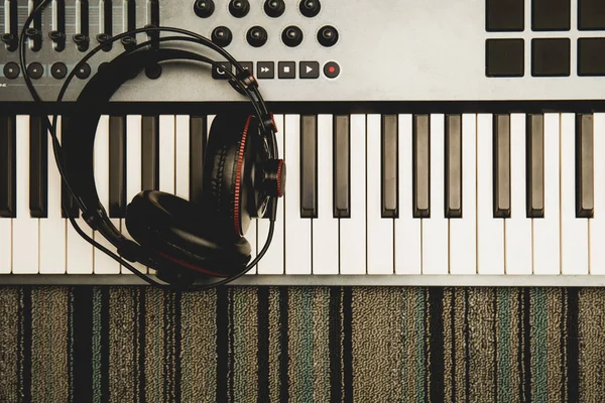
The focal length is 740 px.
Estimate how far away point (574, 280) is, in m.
0.636
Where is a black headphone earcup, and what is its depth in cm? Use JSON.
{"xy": [185, 235], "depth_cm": 56.3}
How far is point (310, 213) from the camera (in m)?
0.639
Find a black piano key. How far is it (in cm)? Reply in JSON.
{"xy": [421, 165], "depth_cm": 63.6}
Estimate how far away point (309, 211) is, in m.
0.639
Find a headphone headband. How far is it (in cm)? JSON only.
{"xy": [91, 121], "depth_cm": 62.9}
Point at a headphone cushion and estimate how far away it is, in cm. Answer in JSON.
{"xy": [227, 169], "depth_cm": 55.6}
